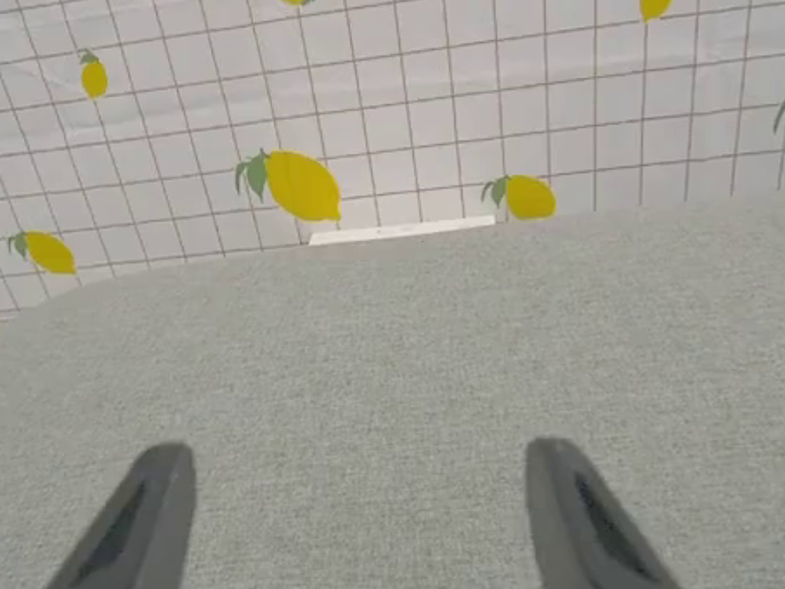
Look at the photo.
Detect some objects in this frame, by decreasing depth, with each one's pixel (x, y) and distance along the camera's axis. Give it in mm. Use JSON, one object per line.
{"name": "lemon print panel", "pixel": [305, 189], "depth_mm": 983}
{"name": "lemon print panel", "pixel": [527, 198], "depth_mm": 957}

